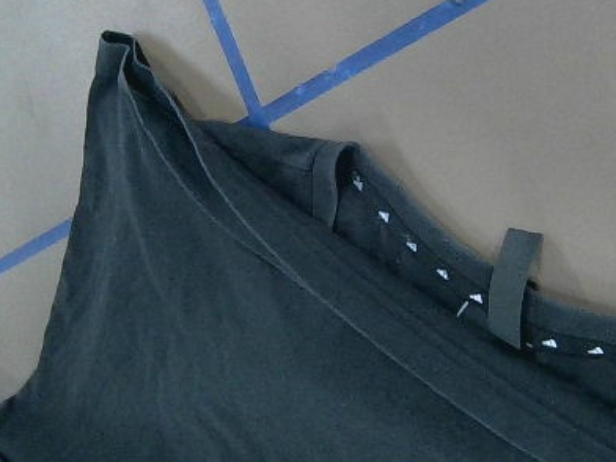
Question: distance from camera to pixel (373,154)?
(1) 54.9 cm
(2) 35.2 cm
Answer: 2

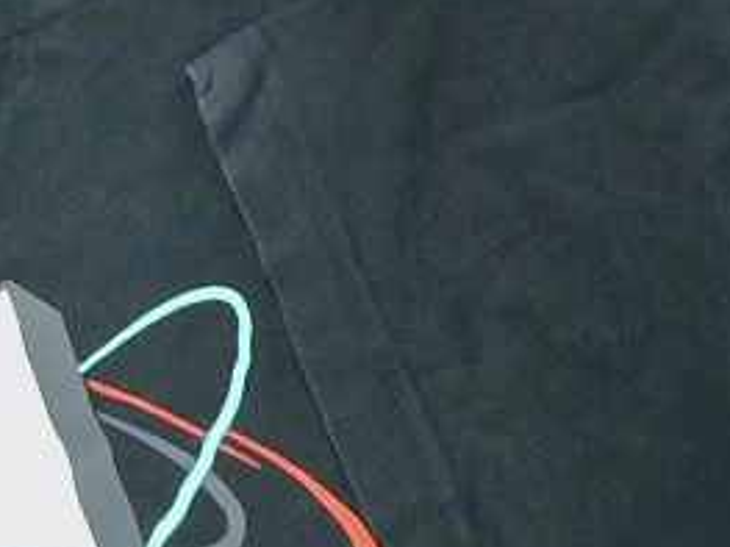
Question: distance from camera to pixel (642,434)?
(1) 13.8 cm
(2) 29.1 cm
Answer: 2

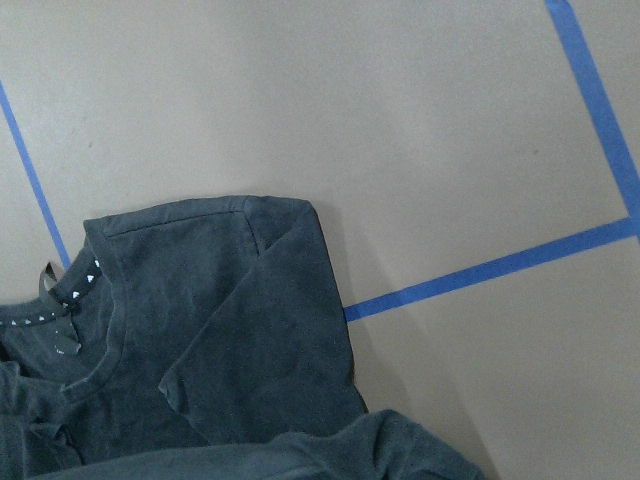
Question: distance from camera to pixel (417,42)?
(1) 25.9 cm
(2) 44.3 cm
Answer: 1

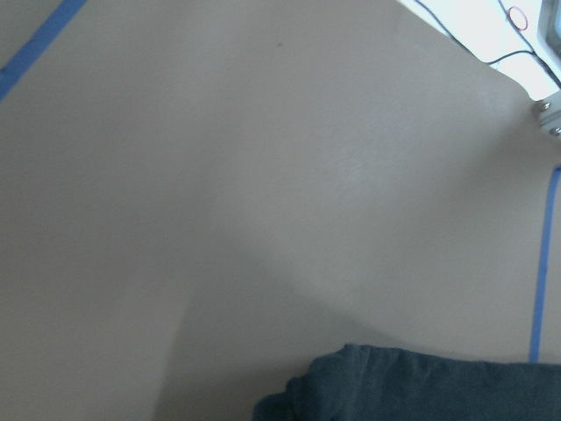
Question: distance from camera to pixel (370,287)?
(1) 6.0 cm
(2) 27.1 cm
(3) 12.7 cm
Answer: 2

